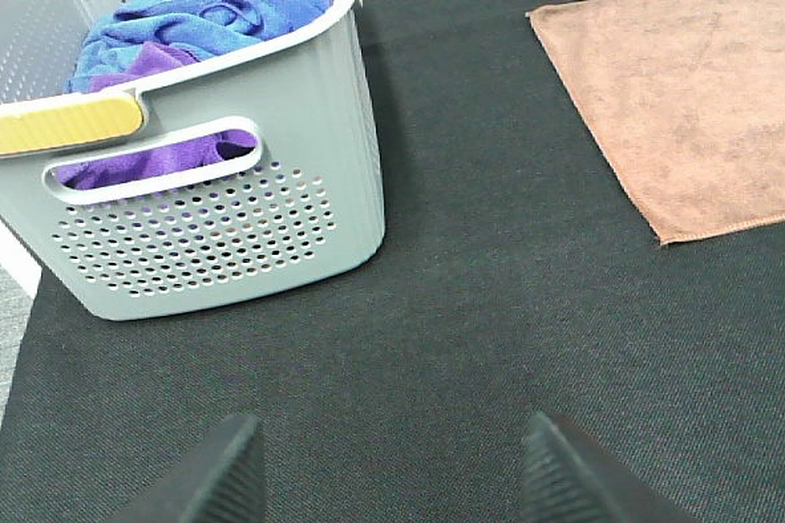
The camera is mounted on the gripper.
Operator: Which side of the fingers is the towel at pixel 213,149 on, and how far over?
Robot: Left 11.5 centimetres.
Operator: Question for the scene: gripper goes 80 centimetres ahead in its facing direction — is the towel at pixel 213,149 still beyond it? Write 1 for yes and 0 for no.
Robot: 0
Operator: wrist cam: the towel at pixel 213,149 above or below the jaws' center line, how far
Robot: Up 0.4 centimetres.
